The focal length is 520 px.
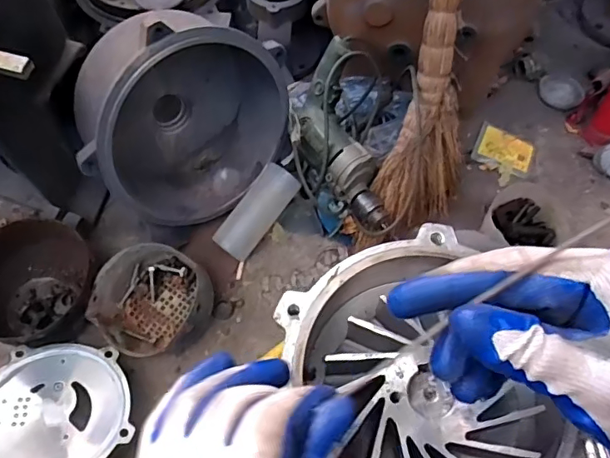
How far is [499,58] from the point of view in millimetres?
868

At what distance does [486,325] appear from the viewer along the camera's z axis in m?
0.224

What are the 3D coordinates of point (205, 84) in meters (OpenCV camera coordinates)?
(-0.175, -0.253, 0.905)

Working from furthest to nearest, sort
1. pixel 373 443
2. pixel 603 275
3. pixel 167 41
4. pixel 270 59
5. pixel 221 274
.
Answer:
pixel 221 274 → pixel 270 59 → pixel 167 41 → pixel 373 443 → pixel 603 275

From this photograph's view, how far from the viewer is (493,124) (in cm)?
101.2

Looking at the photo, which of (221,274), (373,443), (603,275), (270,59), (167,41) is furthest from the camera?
(221,274)

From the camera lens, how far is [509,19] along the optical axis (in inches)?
31.14

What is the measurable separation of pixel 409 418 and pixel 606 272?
159 mm

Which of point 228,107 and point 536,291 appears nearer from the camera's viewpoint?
point 536,291

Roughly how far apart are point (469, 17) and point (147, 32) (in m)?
0.472

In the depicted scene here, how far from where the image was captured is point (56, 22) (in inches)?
31.34

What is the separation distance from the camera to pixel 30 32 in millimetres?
718

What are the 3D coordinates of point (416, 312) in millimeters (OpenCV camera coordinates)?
(54, 41, 251)

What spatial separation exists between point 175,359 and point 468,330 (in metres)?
0.671

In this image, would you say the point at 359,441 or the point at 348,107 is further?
the point at 348,107

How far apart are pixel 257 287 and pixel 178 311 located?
133mm

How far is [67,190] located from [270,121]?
363mm

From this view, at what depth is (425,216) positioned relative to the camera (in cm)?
86.4

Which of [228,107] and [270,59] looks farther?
[228,107]

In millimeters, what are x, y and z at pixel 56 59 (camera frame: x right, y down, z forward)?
(-380, -259, 788)

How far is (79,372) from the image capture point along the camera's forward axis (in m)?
0.751

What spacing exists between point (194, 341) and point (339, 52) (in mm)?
513

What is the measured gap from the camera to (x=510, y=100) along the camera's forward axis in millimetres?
1044
